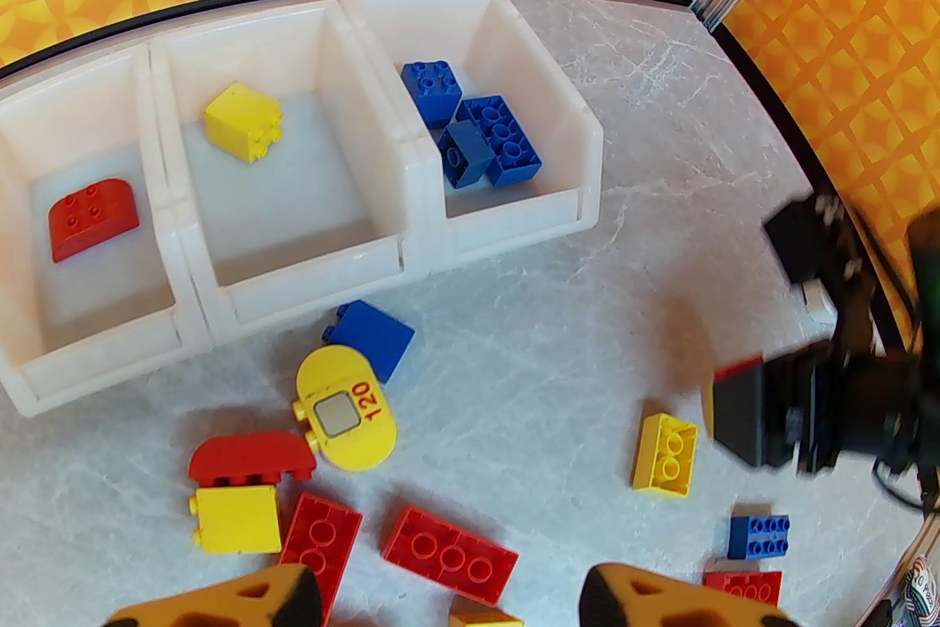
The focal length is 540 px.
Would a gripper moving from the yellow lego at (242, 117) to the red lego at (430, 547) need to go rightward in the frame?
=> yes
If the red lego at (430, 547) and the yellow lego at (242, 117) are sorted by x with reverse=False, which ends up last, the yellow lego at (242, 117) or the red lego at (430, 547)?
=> the red lego
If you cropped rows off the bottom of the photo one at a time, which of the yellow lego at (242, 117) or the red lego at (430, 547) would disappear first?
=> the red lego
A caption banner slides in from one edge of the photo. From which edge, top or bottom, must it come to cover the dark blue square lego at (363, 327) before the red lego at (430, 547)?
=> top
